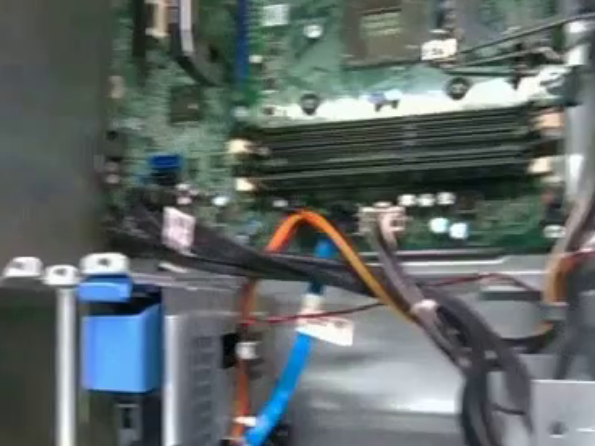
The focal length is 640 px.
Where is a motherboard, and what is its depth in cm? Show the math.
Position in the image: (317, 58)
Opposite edges: (113, 70), (554, 82)
Apparent span = sqrt((554 - 113)**2 + (82 - 70)**2) = 441 px
Physical span ~ 23.8 cm
Depth = focal length * physical span / apparent span = 640 * 23.8 / 441 = 34.5 cm
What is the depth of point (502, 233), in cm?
31.5
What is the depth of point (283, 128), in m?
0.34
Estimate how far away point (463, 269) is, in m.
0.32
